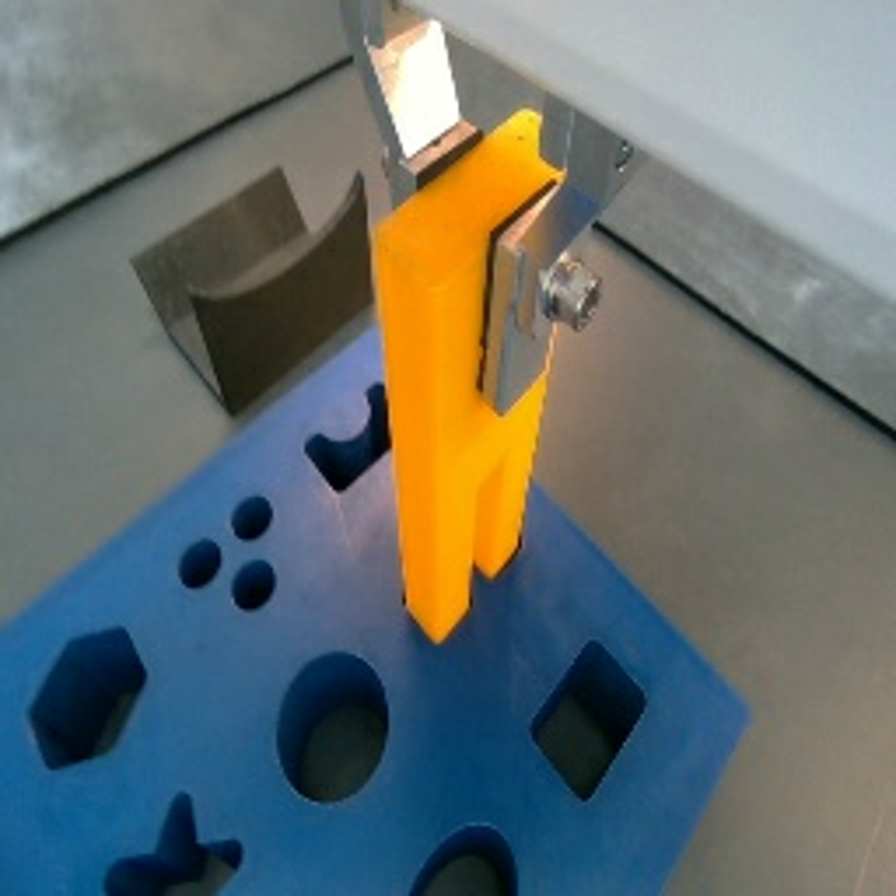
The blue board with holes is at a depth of 21.4 cm.
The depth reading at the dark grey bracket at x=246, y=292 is 30.9 cm.
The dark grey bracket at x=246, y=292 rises 6.7 cm from the tabletop.
